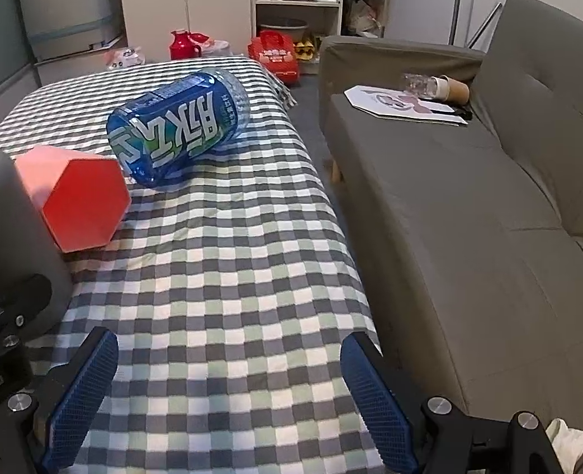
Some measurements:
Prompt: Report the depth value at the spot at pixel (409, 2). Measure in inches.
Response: about 57.3 inches

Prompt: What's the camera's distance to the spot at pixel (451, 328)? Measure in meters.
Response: about 0.436 meters

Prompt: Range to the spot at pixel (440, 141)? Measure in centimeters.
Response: about 78.9 centimeters

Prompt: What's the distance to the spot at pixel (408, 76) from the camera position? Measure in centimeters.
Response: about 94.7 centimeters

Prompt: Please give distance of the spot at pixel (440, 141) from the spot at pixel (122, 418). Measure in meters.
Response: about 0.862 meters

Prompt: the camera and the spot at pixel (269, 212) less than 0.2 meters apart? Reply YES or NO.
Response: NO

